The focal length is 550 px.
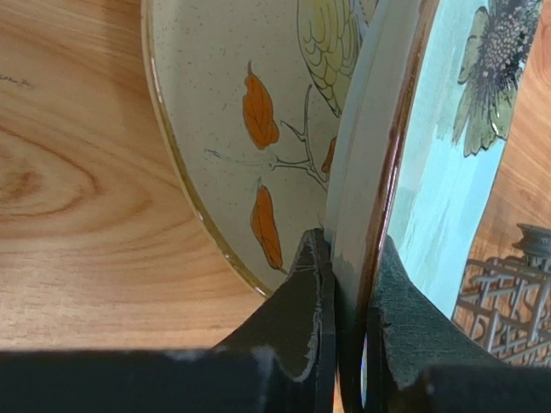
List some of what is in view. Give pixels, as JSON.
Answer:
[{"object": "pale green plate", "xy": [469, 95]}]

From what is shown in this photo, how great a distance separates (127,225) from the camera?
0.175 m

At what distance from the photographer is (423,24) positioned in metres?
0.093

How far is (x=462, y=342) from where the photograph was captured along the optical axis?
74mm

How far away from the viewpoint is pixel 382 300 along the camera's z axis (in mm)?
95

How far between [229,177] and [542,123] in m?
0.297

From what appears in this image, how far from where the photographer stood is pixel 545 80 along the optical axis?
1.211 feet

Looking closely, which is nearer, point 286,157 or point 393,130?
point 393,130

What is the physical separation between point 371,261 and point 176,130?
0.074 metres

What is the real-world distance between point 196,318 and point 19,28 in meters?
0.107

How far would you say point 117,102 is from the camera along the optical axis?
0.164 metres

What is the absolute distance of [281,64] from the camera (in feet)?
0.618

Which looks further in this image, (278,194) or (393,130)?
(278,194)

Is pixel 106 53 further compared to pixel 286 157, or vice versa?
pixel 286 157

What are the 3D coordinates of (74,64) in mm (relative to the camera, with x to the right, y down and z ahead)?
(-53, -38, 153)

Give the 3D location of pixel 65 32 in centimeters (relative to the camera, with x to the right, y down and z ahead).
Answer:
(-5.4, -4.5, 15.0)

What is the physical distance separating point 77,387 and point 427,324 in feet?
0.199

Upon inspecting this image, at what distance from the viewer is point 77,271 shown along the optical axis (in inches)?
6.62
